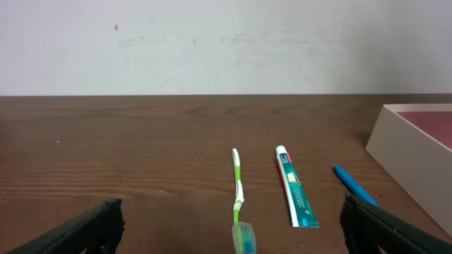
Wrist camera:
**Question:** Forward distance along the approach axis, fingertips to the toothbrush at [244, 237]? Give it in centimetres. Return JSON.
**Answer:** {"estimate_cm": 10.2}

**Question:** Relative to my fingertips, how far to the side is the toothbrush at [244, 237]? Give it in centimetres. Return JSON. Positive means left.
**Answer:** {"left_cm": -1.9}

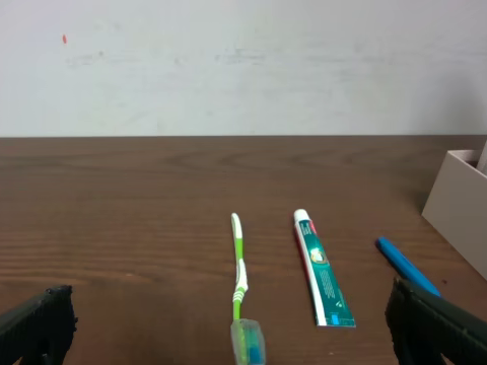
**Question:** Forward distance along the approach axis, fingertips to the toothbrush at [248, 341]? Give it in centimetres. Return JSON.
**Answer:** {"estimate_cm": 10.2}

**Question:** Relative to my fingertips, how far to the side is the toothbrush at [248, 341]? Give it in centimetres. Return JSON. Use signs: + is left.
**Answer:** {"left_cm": -1.9}

